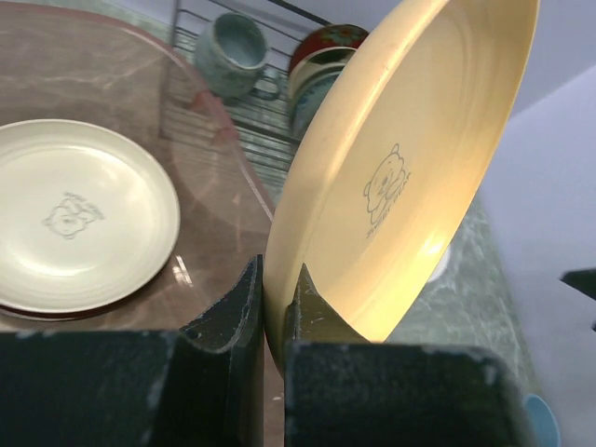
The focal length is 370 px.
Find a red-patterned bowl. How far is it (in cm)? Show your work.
Position in the image: (331, 36)
Edges: (291, 56), (363, 28)
Size in pixels = sqrt((363 - 291)^2 + (56 - 28)^2) = 77 px
Physical size ≈ 11.4 cm
Depth = focal length * physical size / size in pixels = 370 * 11.4 / 77 = 54.8 cm
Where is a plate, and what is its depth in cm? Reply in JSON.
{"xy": [89, 223], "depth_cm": 36.3}
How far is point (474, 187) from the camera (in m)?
0.236
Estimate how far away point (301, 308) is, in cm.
9.4
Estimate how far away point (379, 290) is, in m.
0.228
